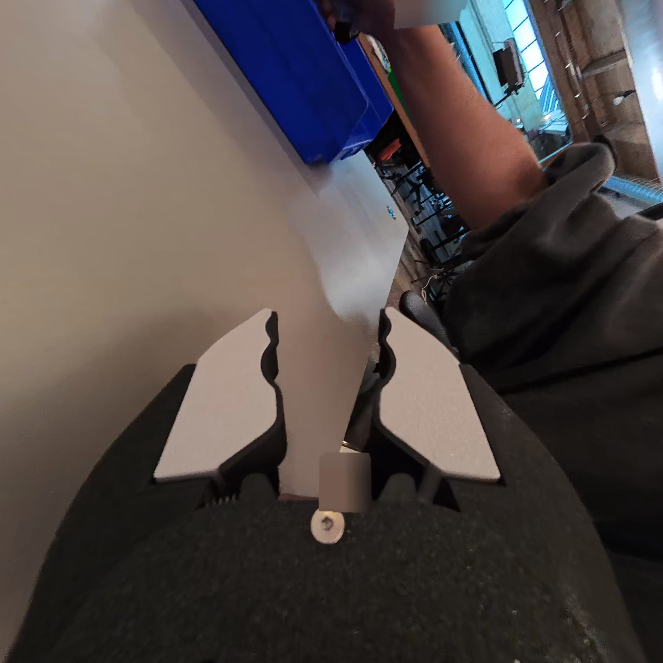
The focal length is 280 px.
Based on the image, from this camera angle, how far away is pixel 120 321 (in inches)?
5.43

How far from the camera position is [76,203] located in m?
0.143

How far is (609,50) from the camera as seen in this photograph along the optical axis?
4.032m

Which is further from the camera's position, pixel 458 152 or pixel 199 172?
pixel 458 152

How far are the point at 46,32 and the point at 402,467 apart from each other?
0.296 m

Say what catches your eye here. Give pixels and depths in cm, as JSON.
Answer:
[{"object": "bare forearm", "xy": [466, 118], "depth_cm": 33.8}, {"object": "blue bin", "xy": [305, 79], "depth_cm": 30.8}, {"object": "dark grey sleeve", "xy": [556, 287], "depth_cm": 31.5}]

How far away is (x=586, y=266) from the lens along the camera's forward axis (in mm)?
298

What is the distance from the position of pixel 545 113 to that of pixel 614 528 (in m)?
7.227

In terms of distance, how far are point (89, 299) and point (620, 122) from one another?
7.052 metres

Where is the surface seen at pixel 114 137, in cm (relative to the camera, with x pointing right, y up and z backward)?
(-13.5, 12.0, -17.2)

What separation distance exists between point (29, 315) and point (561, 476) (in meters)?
0.186

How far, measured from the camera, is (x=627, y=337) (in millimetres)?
269

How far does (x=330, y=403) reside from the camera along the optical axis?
0.232 metres

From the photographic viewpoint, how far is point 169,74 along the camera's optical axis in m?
0.232

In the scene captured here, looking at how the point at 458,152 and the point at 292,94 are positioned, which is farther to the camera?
the point at 458,152

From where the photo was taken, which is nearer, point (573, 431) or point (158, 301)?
point (158, 301)

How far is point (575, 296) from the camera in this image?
0.982 ft

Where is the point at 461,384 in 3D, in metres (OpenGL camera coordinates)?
(0.039, -0.016, -0.083)
